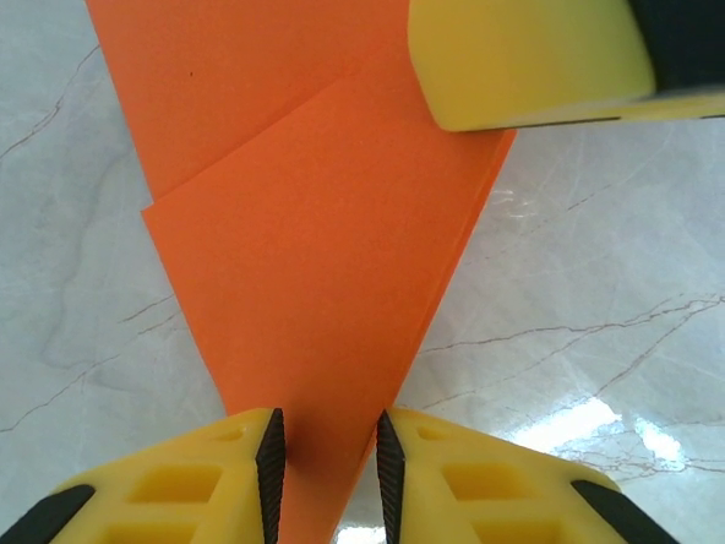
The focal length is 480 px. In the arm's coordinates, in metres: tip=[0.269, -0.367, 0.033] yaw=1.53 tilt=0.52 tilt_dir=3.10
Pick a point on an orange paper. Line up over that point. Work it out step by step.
Orange paper: at (310, 250)
Going straight down, the gripper lands at: (329, 423)
Offset right in the image ≈ -0.004 m
Offset up in the image ≈ 0.036 m
Image right, in the arm's axes = (cos(yaw), sin(yaw)) = (cos(1.53), sin(1.53)) = (0.041, 0.999)
Image up, in the arm's axes = (-sin(yaw), cos(yaw)) = (-0.999, 0.041)
Move = offset right × image right + offset up × image up = -0.004 × (0.041, 0.999) + 0.036 × (-0.999, 0.041) = (-0.036, -0.003) m
Goal = tip + move = (0.269, -0.367) + (-0.036, -0.003) = (0.233, -0.370) m
Length of the move = √((-0.036)² + (-0.003)²) = 0.036 m
Lined up to begin with (within 0.02 m)? 0.036 ≥ 0.02, so no
